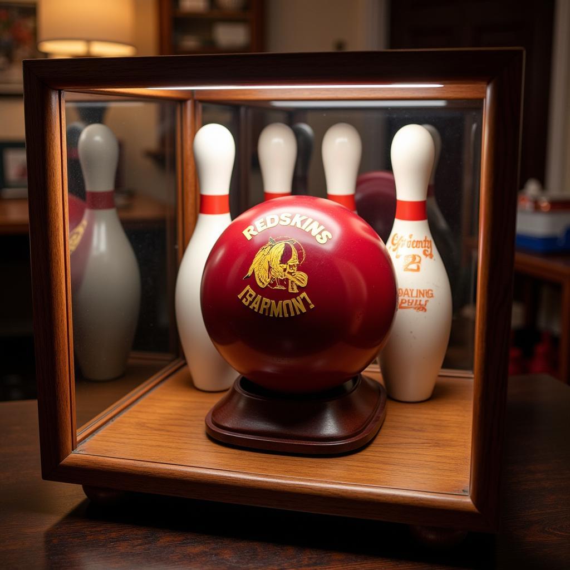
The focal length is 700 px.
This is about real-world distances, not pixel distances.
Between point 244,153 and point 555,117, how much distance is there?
2423mm

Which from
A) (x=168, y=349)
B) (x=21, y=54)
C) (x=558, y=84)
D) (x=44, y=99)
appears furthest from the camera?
(x=21, y=54)

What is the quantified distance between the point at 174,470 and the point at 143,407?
0.17 m

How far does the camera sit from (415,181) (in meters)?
0.78

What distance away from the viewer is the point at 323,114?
886mm

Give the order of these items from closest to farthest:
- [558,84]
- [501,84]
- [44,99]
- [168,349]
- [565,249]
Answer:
[501,84] → [44,99] → [168,349] → [565,249] → [558,84]

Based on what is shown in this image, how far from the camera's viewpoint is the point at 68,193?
0.67m

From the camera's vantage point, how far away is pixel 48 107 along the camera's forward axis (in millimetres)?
625

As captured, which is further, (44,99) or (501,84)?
(44,99)

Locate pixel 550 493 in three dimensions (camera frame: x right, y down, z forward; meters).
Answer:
(0.27, 0.21, 0.72)

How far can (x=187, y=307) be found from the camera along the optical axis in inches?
33.4

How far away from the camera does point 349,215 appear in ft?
2.29

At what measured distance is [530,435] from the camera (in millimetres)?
872

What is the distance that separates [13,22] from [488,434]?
3696 millimetres

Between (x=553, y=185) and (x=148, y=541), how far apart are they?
2792 mm

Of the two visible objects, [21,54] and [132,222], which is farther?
[21,54]

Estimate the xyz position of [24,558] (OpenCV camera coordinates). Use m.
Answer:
(-0.22, 0.23, 0.60)

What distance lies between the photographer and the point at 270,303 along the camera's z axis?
65 centimetres

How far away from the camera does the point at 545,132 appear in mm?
3051

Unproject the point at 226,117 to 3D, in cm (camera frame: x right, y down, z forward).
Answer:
(-8, -22, 91)

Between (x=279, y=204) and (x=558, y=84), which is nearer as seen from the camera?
(x=279, y=204)

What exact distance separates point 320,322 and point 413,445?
171 millimetres

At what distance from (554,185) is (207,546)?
2.78 m
